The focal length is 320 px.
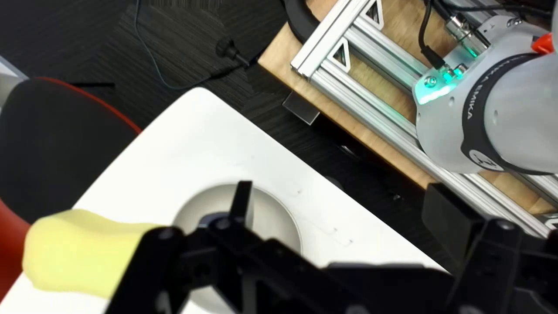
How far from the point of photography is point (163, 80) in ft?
4.47

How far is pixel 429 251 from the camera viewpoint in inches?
52.53

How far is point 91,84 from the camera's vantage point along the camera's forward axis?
1.24 meters

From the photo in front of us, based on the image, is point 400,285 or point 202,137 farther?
point 202,137

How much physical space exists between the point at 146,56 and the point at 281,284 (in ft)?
4.85

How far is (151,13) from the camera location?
53.21 inches

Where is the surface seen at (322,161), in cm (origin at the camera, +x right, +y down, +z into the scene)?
(17.9, 1.6, 134.7)

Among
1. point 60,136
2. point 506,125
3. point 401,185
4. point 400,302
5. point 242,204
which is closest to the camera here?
point 400,302

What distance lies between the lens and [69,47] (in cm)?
138.6

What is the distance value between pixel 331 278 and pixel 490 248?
5.2 cm

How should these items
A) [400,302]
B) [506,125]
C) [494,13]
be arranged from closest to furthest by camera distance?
[400,302]
[506,125]
[494,13]

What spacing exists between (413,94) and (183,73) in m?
1.11

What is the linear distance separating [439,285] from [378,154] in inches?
17.25

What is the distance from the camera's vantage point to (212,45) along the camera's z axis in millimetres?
1342

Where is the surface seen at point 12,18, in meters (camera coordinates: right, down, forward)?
(-1.170, -0.611, 1.400)

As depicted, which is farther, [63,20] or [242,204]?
[63,20]

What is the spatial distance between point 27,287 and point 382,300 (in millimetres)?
744

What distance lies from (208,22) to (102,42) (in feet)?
1.55

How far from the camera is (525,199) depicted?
48.0cm

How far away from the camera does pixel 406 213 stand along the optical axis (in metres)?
1.32

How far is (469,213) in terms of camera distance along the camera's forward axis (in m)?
0.13

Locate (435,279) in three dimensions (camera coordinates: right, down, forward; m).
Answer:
(0.044, 0.035, 0.091)

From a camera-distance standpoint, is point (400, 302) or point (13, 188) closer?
point (400, 302)
